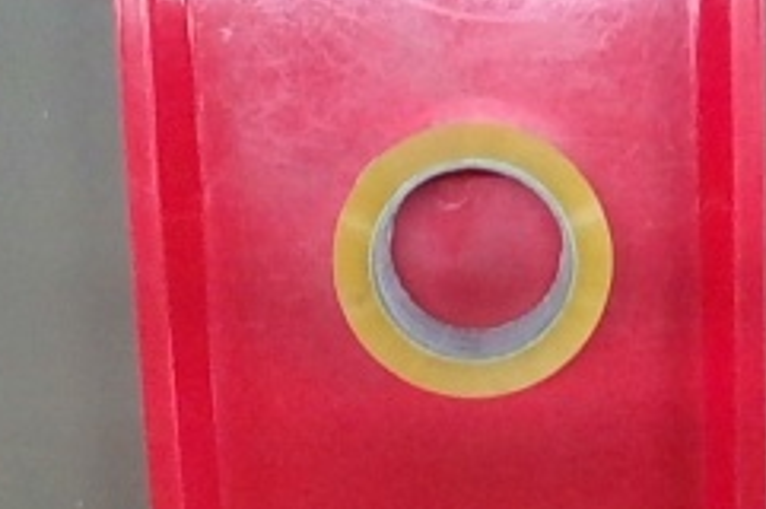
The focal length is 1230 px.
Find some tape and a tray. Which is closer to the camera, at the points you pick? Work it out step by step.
Tape: at (583, 265), depth ≈ 49.5 cm
Tray: at (252, 469), depth ≈ 55.2 cm
Compare the depths: 49.5 < 55.2
Closer: tape
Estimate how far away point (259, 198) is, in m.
0.539
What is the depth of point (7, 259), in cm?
54.3
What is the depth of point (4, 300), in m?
0.545
